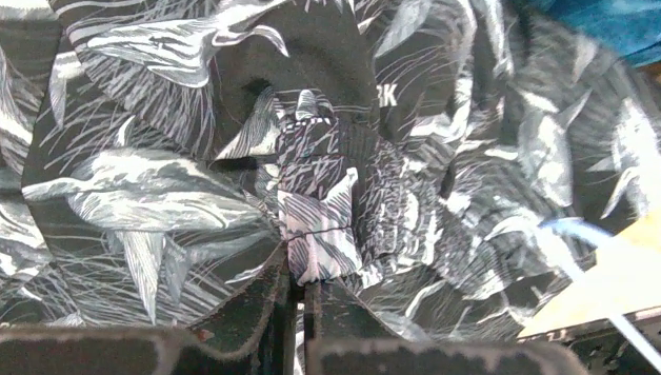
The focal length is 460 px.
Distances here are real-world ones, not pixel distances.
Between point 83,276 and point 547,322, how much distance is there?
1.408 feet

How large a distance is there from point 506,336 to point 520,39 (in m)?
0.269

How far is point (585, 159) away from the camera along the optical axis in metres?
0.310

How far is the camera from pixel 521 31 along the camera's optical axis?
0.277m

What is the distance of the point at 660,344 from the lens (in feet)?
1.618

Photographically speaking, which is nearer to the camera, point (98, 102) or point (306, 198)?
point (306, 198)

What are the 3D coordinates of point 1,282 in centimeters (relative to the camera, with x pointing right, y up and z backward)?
(-16.4, -4.7, -22.0)

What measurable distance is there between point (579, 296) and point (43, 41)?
0.504 metres

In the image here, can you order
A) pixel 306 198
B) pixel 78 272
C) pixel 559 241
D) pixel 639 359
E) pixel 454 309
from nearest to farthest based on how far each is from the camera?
1. pixel 306 198
2. pixel 78 272
3. pixel 559 241
4. pixel 454 309
5. pixel 639 359

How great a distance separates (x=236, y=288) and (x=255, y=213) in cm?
4.2

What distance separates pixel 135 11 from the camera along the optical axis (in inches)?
6.39

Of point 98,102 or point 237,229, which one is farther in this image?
point 237,229

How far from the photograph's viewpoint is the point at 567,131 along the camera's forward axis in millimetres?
311

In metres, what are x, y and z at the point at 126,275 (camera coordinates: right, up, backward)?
(-0.098, -0.042, -0.215)

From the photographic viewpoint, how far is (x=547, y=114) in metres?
0.313

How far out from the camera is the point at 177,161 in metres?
0.204

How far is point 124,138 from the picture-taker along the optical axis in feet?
0.640

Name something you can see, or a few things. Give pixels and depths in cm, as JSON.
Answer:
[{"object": "shorts", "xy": [315, 222], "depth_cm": 11.7}]
